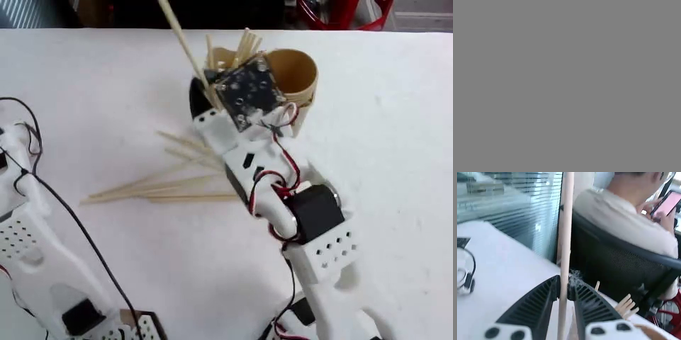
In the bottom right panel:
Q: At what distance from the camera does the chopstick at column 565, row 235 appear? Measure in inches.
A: 4.9 in, roughly.
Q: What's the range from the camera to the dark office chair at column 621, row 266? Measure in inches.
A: It's 23.4 in away.
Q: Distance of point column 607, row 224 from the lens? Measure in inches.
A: It's 21.3 in away.
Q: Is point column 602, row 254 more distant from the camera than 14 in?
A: yep
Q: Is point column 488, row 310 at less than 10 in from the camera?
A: nope
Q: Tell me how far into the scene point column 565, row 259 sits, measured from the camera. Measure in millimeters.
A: Roughly 128 mm.
